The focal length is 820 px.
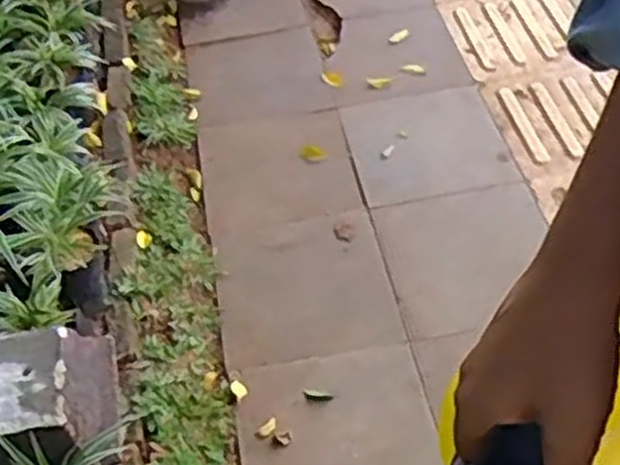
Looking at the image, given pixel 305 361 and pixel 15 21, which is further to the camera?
pixel 15 21

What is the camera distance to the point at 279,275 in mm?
1496

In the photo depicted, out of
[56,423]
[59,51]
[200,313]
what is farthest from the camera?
[59,51]

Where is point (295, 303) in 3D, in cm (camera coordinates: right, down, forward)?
(-2.5, 12.5, 144.8)

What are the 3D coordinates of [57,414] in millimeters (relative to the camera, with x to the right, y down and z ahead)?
(-311, 225, 999)

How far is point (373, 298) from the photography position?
1.446 meters

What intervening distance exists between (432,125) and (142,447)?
921 millimetres

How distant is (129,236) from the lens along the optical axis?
4.965 feet

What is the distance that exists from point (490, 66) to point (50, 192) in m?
1.030

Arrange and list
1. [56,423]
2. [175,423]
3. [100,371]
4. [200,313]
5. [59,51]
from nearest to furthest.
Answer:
[56,423] < [100,371] < [175,423] < [200,313] < [59,51]

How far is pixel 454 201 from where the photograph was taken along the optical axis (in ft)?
5.233

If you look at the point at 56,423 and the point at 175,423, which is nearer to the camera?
the point at 56,423

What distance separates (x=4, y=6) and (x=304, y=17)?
721 mm

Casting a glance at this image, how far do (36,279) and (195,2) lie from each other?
1.122 metres

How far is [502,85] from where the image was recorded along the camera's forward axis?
71.77 inches

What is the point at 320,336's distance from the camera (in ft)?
4.589

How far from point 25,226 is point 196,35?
86.9 centimetres

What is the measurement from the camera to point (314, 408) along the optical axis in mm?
1313

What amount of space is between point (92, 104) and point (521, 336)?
1419 millimetres

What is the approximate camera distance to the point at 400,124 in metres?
1.758

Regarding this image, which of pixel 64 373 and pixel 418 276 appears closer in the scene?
pixel 64 373

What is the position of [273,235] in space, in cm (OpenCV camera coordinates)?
(-7.0, 0.6, 156.8)

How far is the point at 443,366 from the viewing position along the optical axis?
1.361 metres
